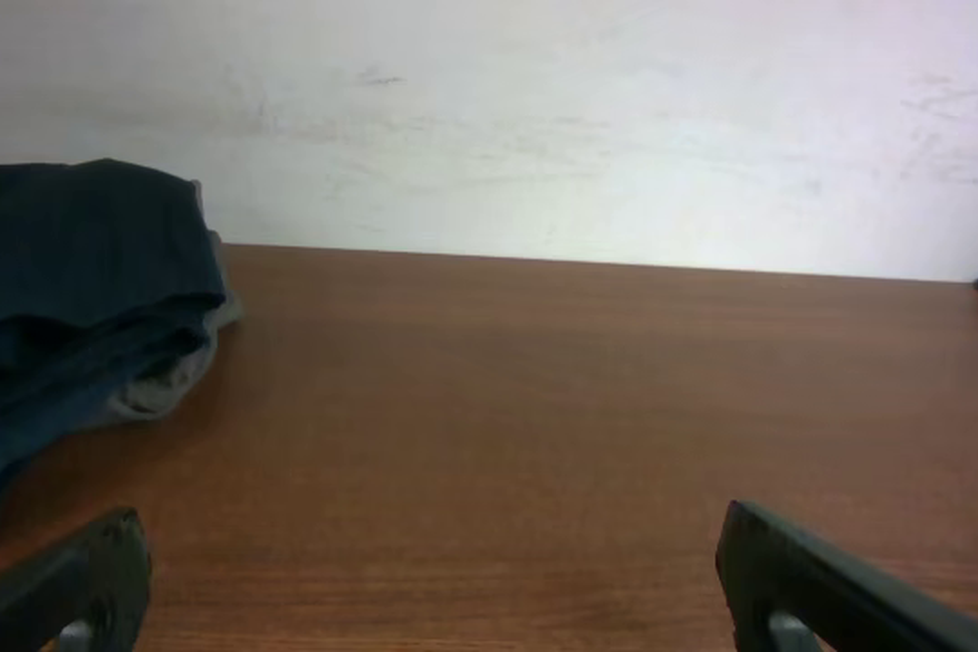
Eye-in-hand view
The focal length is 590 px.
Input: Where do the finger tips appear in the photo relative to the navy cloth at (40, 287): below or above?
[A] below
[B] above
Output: A
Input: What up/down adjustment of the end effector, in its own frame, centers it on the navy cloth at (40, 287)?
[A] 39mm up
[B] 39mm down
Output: B
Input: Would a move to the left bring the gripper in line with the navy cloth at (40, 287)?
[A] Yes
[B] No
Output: A
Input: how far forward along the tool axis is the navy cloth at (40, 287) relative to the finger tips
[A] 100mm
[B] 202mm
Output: B
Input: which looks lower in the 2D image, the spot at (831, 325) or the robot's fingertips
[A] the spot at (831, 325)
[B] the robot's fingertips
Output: B
